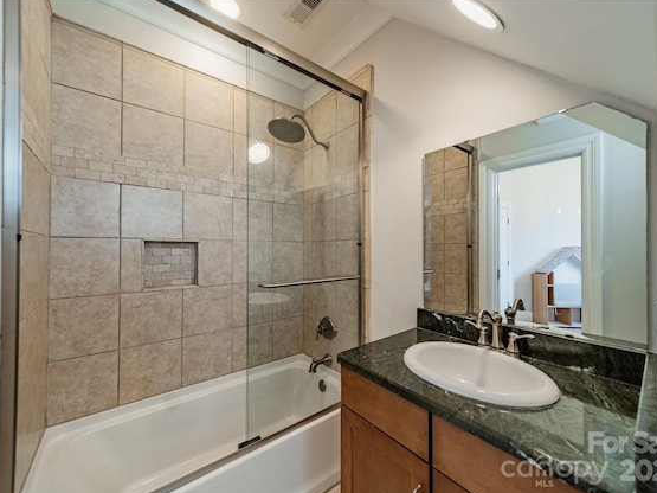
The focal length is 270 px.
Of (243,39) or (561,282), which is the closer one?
(561,282)

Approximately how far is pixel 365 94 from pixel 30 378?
2138mm

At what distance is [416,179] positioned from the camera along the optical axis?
4.96ft

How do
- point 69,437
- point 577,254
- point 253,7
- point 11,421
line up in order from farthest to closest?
point 253,7, point 69,437, point 577,254, point 11,421

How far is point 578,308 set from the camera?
1000mm

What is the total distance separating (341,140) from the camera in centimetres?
184

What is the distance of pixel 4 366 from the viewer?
720 millimetres

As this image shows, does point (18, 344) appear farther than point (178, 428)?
No

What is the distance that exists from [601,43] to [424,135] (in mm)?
778

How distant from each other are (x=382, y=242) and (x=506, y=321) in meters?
0.77

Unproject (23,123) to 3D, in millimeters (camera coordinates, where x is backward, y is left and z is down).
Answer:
(-927, 1014, -407)

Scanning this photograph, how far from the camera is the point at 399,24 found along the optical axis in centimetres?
156

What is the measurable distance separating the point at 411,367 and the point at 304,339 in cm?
100

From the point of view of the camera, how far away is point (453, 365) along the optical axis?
1.15 metres

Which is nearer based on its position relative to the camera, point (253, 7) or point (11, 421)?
point (11, 421)

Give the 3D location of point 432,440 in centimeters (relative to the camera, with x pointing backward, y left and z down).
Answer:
(-79, -30, 56)

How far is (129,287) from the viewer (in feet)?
5.17

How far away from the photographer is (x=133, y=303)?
1.58m

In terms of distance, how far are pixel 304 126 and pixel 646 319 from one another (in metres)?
1.78

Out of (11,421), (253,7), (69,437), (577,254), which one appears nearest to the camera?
(11,421)

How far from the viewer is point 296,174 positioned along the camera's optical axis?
1.75 meters

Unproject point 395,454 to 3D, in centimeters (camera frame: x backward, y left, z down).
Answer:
(-90, -22, 68)

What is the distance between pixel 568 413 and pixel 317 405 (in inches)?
49.5
